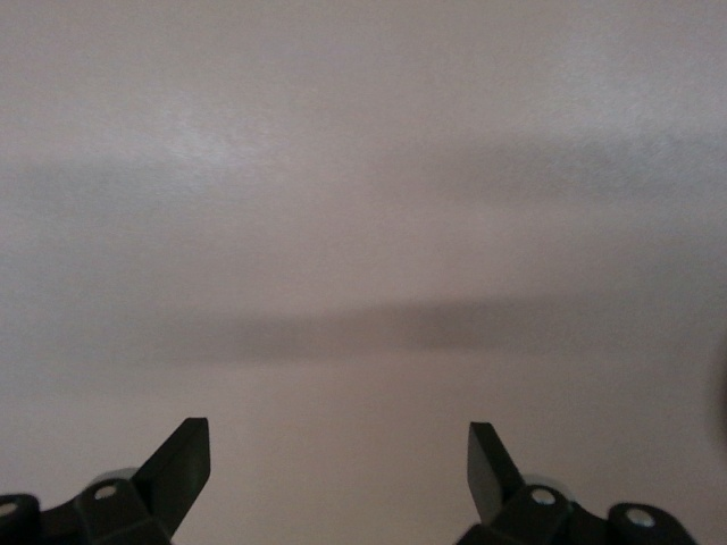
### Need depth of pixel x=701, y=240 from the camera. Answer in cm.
24 centimeters

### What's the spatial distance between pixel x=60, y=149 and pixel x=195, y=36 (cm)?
10 centimeters

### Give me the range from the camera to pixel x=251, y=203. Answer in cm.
25 centimeters

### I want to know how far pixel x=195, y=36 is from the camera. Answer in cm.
23 centimeters

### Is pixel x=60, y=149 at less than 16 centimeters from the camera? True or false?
false

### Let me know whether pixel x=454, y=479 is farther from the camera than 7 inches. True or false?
true

